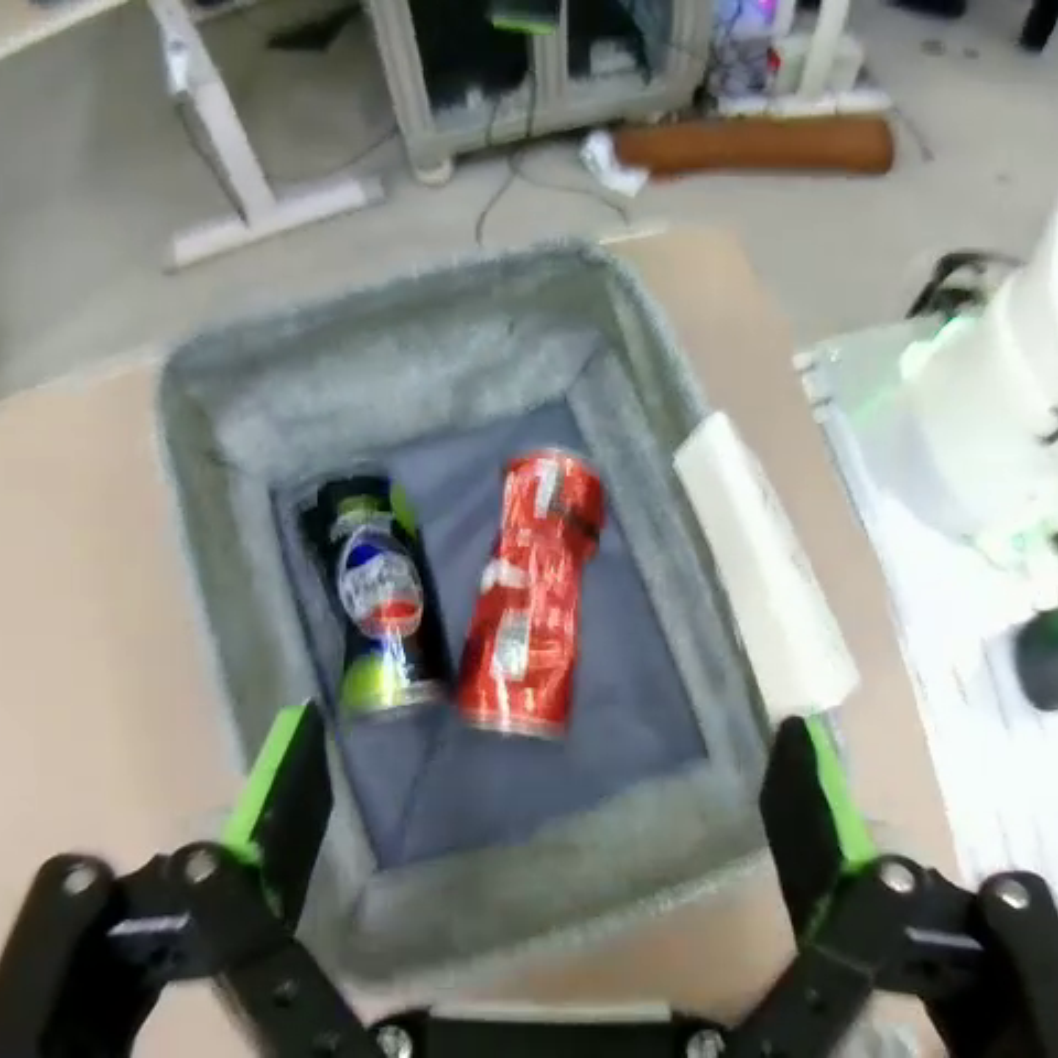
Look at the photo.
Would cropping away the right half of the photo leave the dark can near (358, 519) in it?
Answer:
Yes.
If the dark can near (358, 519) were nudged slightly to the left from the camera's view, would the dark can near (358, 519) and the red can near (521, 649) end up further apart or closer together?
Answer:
Further apart.
